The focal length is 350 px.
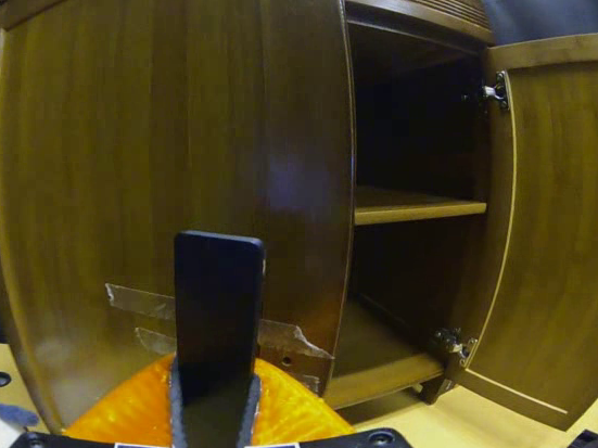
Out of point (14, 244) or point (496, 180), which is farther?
point (496, 180)

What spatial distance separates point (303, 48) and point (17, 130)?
0.193 metres

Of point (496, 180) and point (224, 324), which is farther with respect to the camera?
point (496, 180)

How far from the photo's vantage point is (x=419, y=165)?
1.628 ft

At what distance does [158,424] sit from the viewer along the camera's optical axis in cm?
8.3

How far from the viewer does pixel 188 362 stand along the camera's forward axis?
0.113m

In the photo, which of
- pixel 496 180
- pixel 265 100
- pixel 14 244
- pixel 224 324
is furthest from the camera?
pixel 496 180

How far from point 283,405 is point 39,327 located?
0.731 feet

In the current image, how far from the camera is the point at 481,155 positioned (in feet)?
1.230

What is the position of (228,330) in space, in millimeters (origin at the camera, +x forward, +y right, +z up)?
(109, -22, -41)

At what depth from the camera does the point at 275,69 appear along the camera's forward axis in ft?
0.431

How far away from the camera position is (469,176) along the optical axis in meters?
0.401

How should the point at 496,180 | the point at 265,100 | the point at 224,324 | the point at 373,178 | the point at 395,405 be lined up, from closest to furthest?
the point at 224,324
the point at 265,100
the point at 496,180
the point at 395,405
the point at 373,178

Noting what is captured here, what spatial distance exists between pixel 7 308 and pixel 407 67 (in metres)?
0.576

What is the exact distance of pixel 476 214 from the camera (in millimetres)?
396

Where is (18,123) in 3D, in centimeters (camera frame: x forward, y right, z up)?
(16.5, -18.2, 7.6)

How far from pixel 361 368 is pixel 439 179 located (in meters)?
0.320

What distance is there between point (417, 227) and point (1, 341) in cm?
85.5

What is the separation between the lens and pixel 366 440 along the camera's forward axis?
76 mm

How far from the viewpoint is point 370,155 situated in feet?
2.028

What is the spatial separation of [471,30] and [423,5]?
0.249 ft

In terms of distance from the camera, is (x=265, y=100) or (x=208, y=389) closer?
(x=208, y=389)

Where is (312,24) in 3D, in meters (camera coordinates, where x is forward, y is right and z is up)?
(0.122, 0.010, 0.092)
